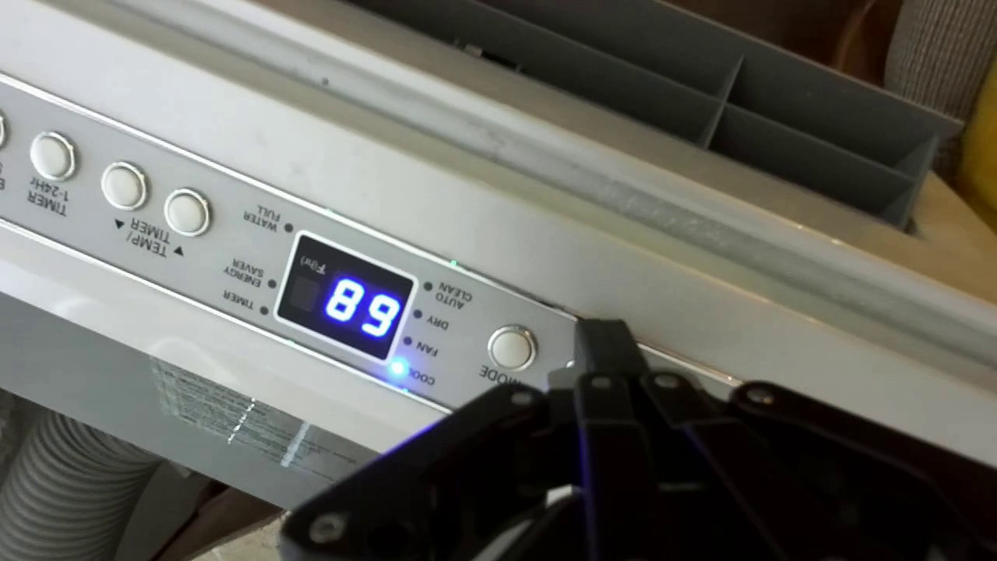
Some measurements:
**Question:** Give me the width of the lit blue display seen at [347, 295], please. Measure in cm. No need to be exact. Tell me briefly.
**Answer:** Roughly 4cm.

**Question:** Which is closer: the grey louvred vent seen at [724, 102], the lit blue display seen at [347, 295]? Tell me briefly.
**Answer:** That's the lit blue display.

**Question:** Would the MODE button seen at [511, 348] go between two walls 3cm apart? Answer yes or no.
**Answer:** Yes

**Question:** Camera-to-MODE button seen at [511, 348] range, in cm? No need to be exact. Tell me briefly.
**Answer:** Approximately 18cm.

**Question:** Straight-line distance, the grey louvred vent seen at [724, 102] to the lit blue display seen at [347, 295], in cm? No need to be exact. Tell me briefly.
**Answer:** Close to 16cm.

